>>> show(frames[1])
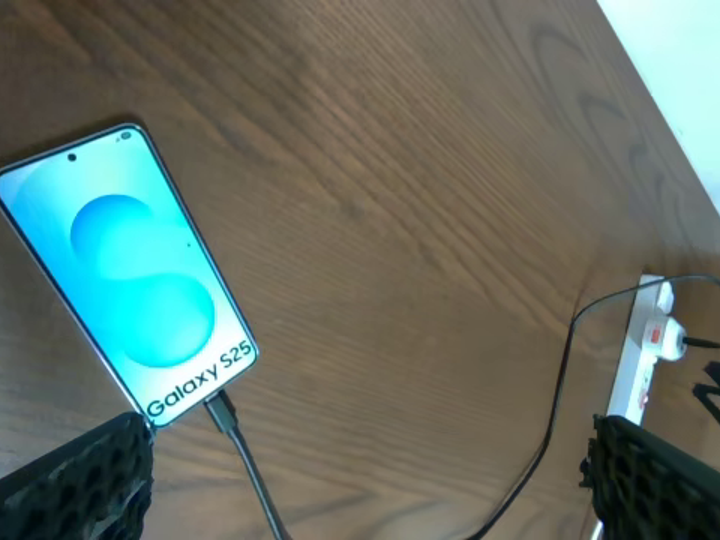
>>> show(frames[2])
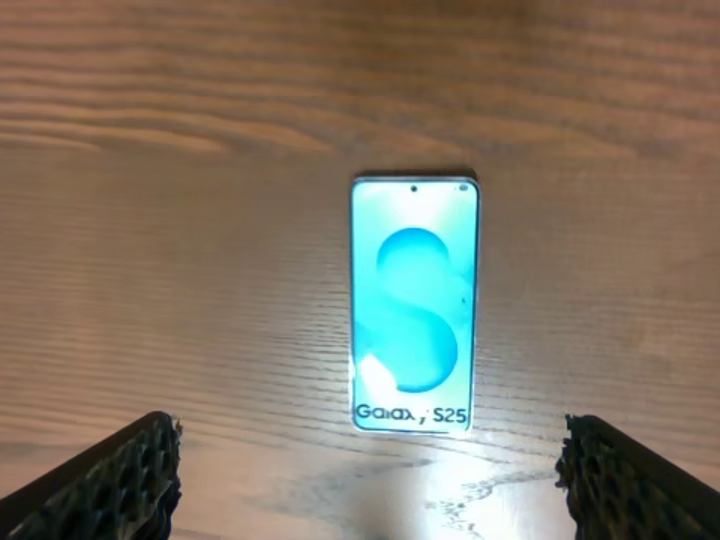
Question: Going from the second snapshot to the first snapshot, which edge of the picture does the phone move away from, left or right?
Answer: Right.

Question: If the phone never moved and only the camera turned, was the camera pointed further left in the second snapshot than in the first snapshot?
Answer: Yes.

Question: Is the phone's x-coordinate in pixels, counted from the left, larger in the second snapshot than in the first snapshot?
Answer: Yes.

